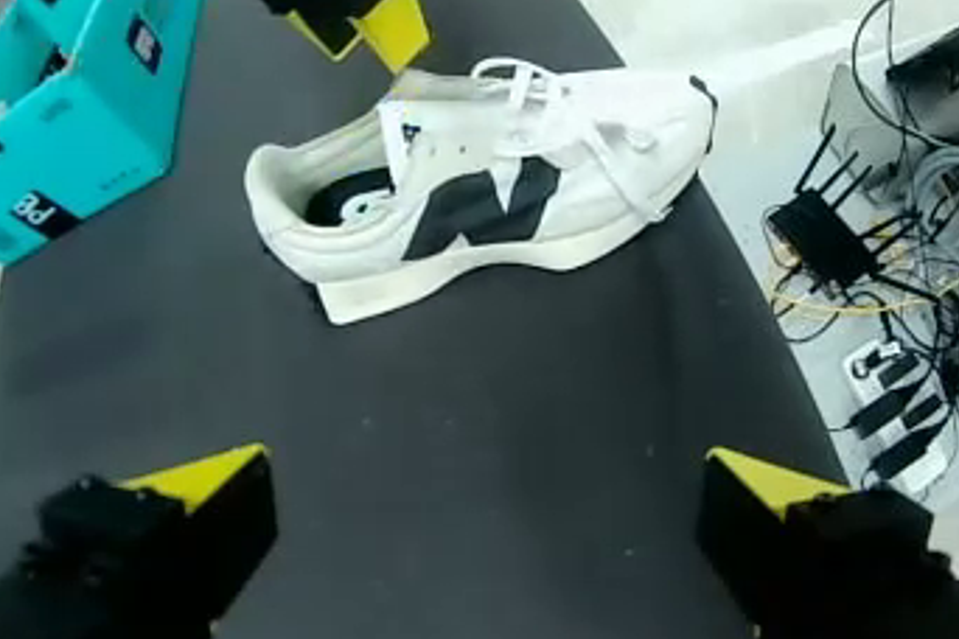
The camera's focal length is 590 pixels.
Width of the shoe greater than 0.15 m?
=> No
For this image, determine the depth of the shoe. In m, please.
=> The estimated depth of the shoe from the camera is 0.322 m.
